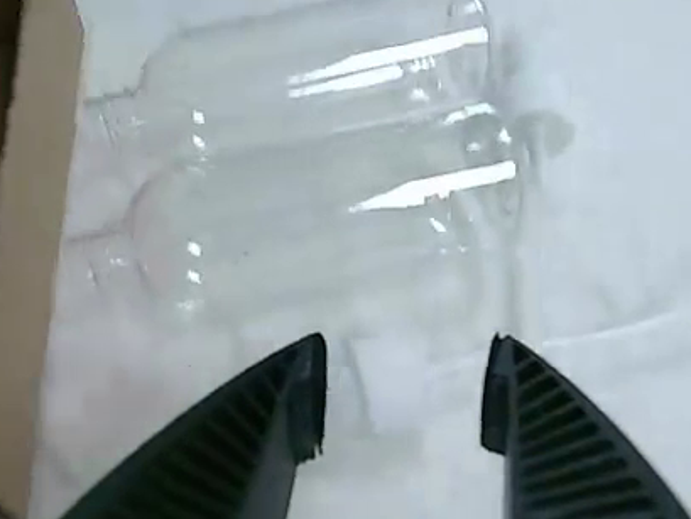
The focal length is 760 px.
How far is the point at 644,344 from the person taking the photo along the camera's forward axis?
207 mm

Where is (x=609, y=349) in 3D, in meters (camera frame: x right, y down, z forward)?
(0.072, 0.024, 0.206)

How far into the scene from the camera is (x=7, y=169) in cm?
17.3

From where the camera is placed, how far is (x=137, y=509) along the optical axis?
0.298 feet

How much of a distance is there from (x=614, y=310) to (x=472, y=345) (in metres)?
0.043

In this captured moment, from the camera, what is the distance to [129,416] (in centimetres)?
19.2

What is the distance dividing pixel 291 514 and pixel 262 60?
0.491 feet

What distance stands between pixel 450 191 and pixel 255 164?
0.197 ft

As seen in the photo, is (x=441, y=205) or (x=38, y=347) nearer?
(x=38, y=347)

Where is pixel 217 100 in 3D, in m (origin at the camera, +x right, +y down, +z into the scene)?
(-0.041, -0.051, 0.247)

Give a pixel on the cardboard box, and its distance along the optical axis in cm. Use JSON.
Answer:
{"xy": [12, 240], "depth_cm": 17.5}

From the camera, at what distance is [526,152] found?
0.241 meters

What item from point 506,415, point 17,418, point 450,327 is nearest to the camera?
point 506,415

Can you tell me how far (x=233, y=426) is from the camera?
0.110m

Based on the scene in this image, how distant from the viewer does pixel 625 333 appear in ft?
0.684

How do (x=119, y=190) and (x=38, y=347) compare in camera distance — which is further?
(x=119, y=190)

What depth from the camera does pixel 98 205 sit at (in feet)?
0.737

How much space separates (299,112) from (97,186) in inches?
2.62
